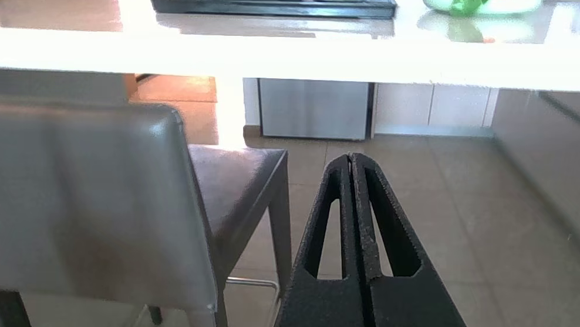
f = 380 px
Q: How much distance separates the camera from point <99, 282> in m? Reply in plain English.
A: The distance between the lens and point <99, 282> is 0.469 metres.
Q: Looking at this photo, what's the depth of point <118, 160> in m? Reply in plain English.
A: From where the picture was taken, point <118, 160> is about 0.384 metres away.
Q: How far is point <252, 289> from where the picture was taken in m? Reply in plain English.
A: Along the camera's viewing axis, point <252, 289> is 1.232 metres out.
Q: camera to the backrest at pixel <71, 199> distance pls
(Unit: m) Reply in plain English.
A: The camera sees the backrest at pixel <71, 199> at a depth of 0.416 metres.
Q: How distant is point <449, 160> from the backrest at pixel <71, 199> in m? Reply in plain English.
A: In the real scene, the backrest at pixel <71, 199> and point <449, 160> are separated by 1.934 metres, point to point.
